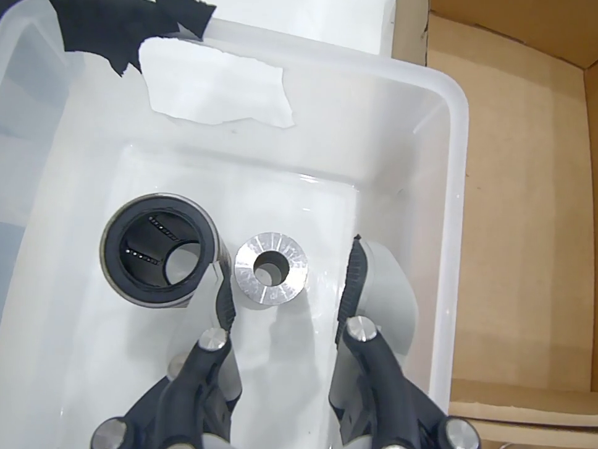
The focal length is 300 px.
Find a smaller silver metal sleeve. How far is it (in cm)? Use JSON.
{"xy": [274, 256], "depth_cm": 15.8}
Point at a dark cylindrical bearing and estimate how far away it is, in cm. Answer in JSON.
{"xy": [151, 245], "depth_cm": 15.4}
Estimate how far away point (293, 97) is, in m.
0.146
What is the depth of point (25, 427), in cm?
17.0
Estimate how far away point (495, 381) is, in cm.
21.3
